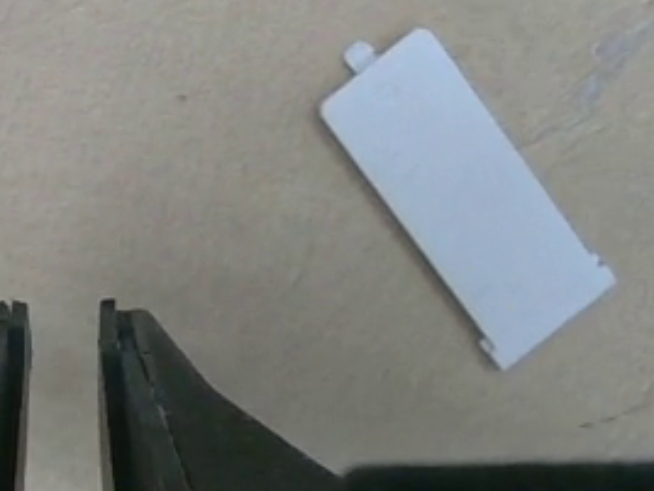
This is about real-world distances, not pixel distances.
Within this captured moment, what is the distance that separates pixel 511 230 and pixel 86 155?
0.077 meters

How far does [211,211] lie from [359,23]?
0.042 metres

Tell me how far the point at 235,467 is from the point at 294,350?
0.367 ft

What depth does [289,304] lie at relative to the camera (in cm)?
19.6

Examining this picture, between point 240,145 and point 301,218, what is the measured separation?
1.7 cm

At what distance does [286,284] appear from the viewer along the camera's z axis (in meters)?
0.195

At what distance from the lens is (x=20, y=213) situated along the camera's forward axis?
0.582 ft

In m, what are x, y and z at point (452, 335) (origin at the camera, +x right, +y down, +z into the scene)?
(0.022, 0.016, 0.207)

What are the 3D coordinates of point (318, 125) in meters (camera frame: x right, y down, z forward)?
(-0.002, -0.021, 0.190)

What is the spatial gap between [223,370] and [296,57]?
0.189 ft

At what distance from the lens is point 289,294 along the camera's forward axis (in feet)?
0.642

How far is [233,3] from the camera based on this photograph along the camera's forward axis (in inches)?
7.08

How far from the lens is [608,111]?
20.5 centimetres

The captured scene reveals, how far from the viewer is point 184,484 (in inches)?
3.19

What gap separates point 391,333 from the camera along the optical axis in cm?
20.3

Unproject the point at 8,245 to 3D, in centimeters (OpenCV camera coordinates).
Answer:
(-5.5, 0.0, 17.8)

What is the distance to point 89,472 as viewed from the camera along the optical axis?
19.3cm
